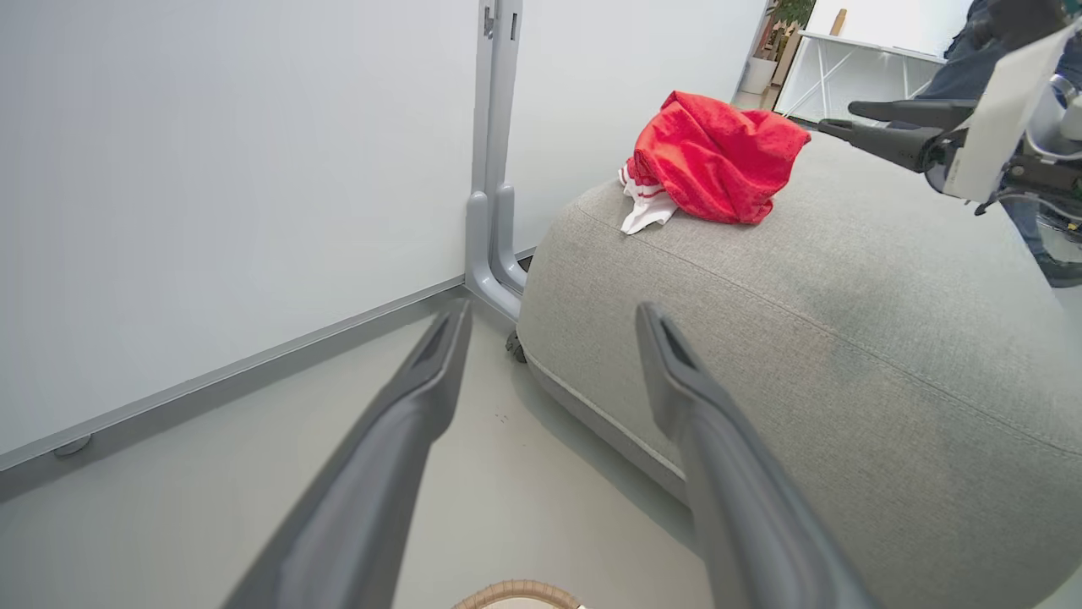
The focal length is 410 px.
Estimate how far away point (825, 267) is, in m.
0.38
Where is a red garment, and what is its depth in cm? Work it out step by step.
Position in the image: (719, 150)
Opposite edges: (650, 120), (780, 189)
Size in the image = sqrt((780 - 650)^2 + (189 - 120)^2) = 147 px
Physical size ≈ 14.4 cm
Distance from the camera = focal length * physical size / size in the image = 410 * 14.4 / 147 = 40.2 cm
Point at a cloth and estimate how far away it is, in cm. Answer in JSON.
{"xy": [655, 205], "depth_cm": 43.2}
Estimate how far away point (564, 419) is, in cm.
62.0
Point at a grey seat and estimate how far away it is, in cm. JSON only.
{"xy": [866, 311], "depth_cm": 34.0}
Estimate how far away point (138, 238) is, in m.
0.39
